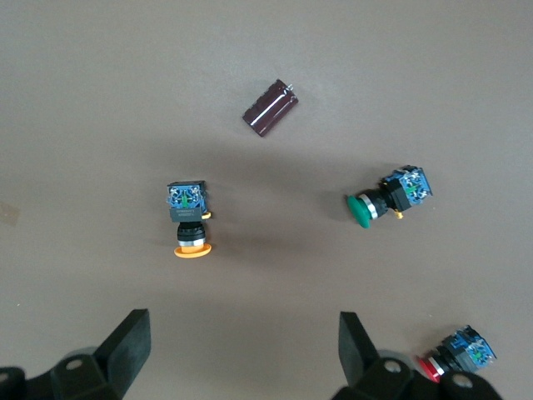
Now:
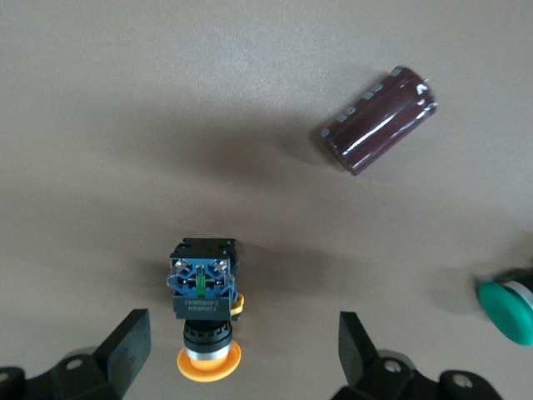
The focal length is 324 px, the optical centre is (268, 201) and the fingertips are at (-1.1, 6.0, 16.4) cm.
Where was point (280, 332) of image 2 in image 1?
[235, 238]
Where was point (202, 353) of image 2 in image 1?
[187, 241]
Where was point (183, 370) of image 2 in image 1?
[177, 254]
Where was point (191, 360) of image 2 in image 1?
[181, 248]
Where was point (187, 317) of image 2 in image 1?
[178, 220]
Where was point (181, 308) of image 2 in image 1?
[174, 215]
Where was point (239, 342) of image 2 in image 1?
[211, 245]
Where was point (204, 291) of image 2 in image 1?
[186, 204]
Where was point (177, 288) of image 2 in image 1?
[172, 204]
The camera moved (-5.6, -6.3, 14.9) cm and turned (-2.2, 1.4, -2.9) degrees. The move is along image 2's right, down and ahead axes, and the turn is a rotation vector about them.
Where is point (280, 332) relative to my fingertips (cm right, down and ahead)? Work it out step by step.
In image 1: (235, 238)
Lens distortion: small
With the camera's turn undone = (235, 238) rotated by (2.2, -1.4, 2.9) degrees = (226, 224)
Parallax in y = 224 - 332 = -108 px
Pixels from centre = 224 - 201 = 23 px
Depth = (focal length × move down - pixels from centre × move ahead) / parallax = (324 × (-6.3) - 23 × 14.9) / (-108) = (-2041.2 - 342.7) / (-108) = -2383.9 / (-108) = 22.1 cm
Right of the camera = (x - centre x) × depth / focal length = (280 - 268) × 22.1 / 324 = 0.8 cm
Down from the camera = (y - centre y) × depth / focal length = (332 - 201) × 22.1 / 324 = 8.9 cm
From the fingertips = (right, down, depth) - fingertips = (0.8, 8.9, 22.1) - (-1.1, 6.0, 16.4) = (1.9, 2.9, 5.7) cm
Between the fingers? no
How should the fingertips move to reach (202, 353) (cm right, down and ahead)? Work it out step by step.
In image 1: (187, 241)
Lens distortion: small
With the camera's turn undone = (187, 241) rotated by (2.2, -1.4, 2.9) degrees = (177, 224)
Parallax in y = 224 - 353 = -129 px
Pixels from centre = 224 - 201 = 23 px
Depth = (focal length × move down - pixels from centre × move ahead) / parallax = (324 × (-6.3) - 23 × 14.9) / (-129) = (-2041.2 - 342.7) / (-129) = -2383.9 / (-129) = 18.5 cm
Right of the camera ≈ -3.8 cm
Down from the camera ≈ 8.8 cm
From the fingertips = (right, down, depth) - fingertips = (-3.8, 8.8, 18.5) - (-1.1, 6.0, 16.4) = (-2.7, 2.8, 2.1) cm
Between the fingers? no
